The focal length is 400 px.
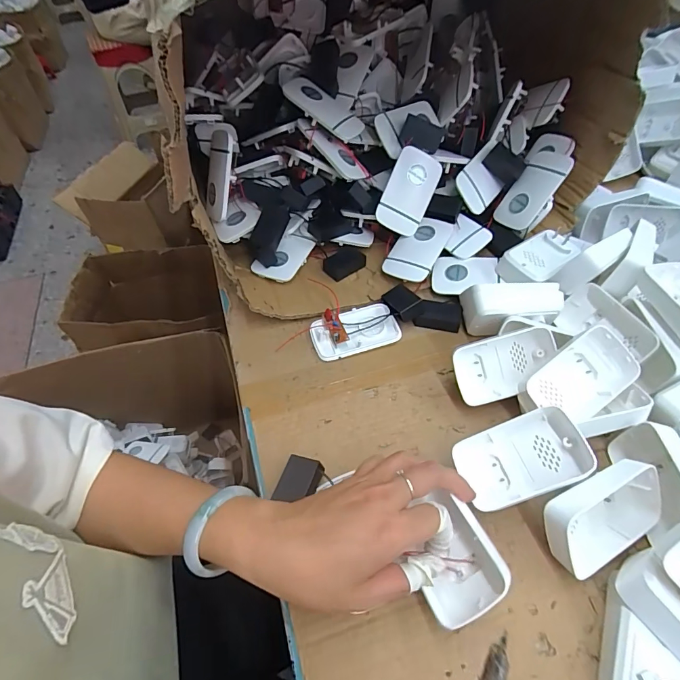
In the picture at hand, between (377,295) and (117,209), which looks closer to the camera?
(377,295)

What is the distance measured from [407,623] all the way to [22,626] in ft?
0.763

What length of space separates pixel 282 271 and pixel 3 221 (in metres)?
1.884

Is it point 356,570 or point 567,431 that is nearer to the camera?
point 356,570

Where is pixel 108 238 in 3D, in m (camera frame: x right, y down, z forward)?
(-0.817, -0.358, 1.413)

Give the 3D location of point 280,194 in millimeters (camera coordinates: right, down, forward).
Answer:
(-70, -171, 468)

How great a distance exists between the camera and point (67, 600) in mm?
213

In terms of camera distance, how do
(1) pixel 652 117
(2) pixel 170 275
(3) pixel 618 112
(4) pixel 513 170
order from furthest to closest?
(2) pixel 170 275
(1) pixel 652 117
(4) pixel 513 170
(3) pixel 618 112

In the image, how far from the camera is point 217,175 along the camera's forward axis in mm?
453

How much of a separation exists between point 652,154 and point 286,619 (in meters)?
0.782

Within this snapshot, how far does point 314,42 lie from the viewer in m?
0.541

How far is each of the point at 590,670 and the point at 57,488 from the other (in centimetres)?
39.1

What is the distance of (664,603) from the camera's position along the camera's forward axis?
0.849 feet

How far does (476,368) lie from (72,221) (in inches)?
81.74

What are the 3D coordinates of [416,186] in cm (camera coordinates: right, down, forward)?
(9.3, -18.6, 48.5)

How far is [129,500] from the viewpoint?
29.4 centimetres

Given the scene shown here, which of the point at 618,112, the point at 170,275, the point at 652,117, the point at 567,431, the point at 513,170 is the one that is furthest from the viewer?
the point at 170,275

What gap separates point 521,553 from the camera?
31.5 cm

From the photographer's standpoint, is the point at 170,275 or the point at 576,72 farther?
the point at 170,275

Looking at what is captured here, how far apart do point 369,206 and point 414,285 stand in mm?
112

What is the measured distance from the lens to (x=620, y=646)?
26.3cm

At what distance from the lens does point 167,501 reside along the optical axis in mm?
294

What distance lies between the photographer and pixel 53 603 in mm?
205
